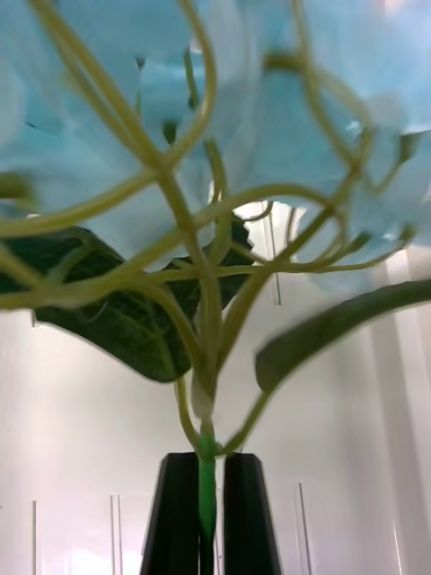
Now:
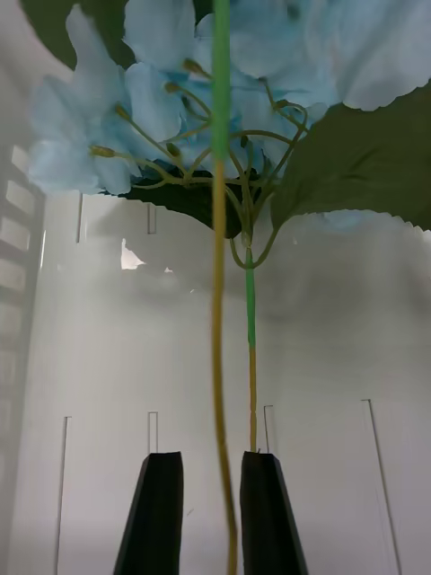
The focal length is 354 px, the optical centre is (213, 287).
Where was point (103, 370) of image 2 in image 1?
[66, 461]
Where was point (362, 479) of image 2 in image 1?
[286, 551]
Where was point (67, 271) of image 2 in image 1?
[25, 363]
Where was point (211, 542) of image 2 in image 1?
out of view
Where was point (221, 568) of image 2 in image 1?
out of view
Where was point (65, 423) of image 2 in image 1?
[33, 510]
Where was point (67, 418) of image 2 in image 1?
[36, 505]
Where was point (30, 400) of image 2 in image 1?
out of view
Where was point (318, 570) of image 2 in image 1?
out of view
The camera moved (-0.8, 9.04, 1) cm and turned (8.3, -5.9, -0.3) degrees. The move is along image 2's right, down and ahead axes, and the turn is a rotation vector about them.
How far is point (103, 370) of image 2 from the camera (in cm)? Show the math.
Same point in image 1: (66, 461)
Lens distortion: small
Corrected for the turn = (66, 461) rotated by (-8.3, 5.9, 0.3) degrees = (96, 521)
Parallax in y = 521 - 370 = 151 px
Pixels from centre = 521 - 287 = 234 px
Depth = (focal length * move down - pixels from centre * move ahead) / parallax = (354 * 9.04 - 234 * 1) / 151 = (3200.16 - 234) / 151 = 2966.16 / 151 = 19.6 cm
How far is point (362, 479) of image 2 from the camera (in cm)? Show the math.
Same point in image 1: (286, 551)
Lens distortion: too large to triangulate
Depth by eye ≈ 16.0 cm
